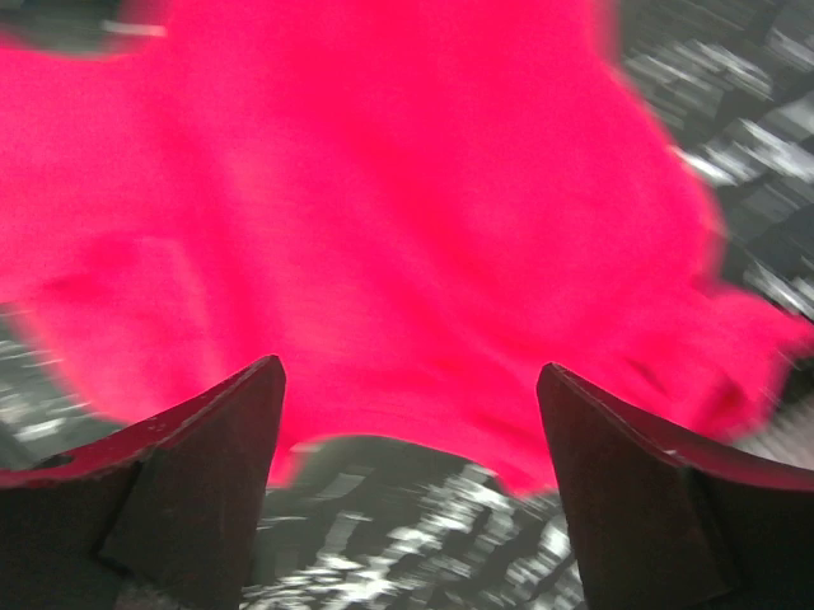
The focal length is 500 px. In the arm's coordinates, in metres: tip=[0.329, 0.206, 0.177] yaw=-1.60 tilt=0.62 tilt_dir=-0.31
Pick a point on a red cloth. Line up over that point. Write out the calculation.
Red cloth: pixel (422, 202)
Where the gripper would land: (355, 270)
Offset right in the image ≈ 0.042 m
Offset up in the image ≈ 0.040 m
Image right, in the arm's axes = (cos(yaw), sin(yaw)) = (cos(-1.60), sin(-1.60)) = (-0.029, -1.000)
Image up, in the arm's axes = (-sin(yaw), cos(yaw)) = (1.000, -0.029)
Move = offset right · image right + offset up · image up = 0.042 · (-0.029, -1.000) + 0.040 · (1.000, -0.029) = (0.039, -0.043) m
Goal = tip + move = (0.329, 0.206) + (0.039, -0.043) = (0.368, 0.163) m
Distance to move = √(0.039² + (-0.043)²) = 0.058 m
Lined up already (within 0.02 m)? 0.058 ≥ 0.02, so no
